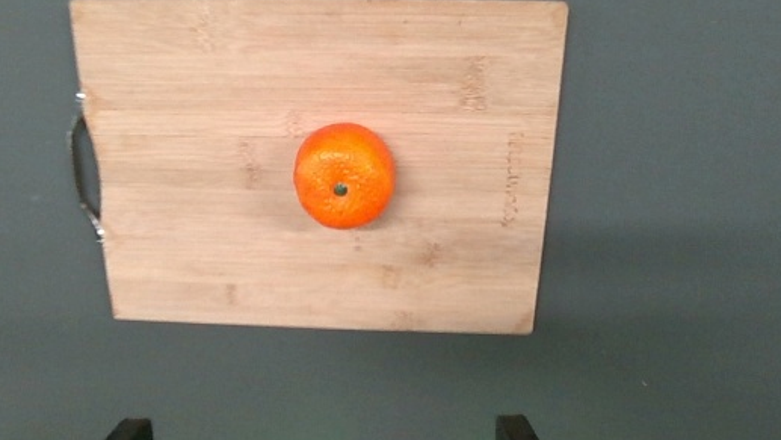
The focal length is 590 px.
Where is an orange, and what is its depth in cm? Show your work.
Location: (345, 174)
Edges: (343, 123), (343, 227)
Size in pixels = 227 − 123 = 104 px
Real size ≈ 6.7 cm
Depth = focal length × real size / size in pixels = 590 × 6.7 / 104 = 38.0 cm
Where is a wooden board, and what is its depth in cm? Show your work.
Location: (206, 89)
Edges: (98, 159), (550, 168)
Size in pixels = √((550 − 98)² + (168 − 159)²) = 452 px
Real size ≈ 32.5 cm
Depth = focal length × real size / size in pixels = 590 × 32.5 / 452 = 42.4 cm
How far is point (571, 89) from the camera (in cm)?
40.3
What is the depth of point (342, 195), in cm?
36.7
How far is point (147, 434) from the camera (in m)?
0.146
